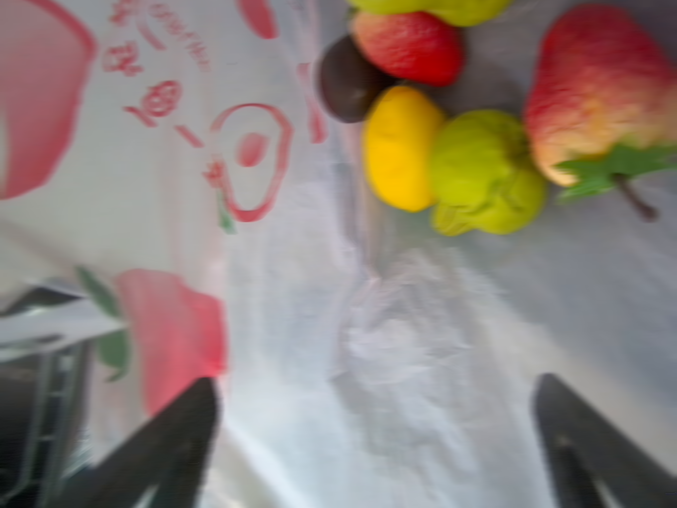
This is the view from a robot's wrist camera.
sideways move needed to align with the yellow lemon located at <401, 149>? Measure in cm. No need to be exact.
2 cm to the right
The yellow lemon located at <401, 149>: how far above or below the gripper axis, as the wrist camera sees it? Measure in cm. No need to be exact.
3 cm up
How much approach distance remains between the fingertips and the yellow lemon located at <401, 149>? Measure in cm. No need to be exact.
13 cm
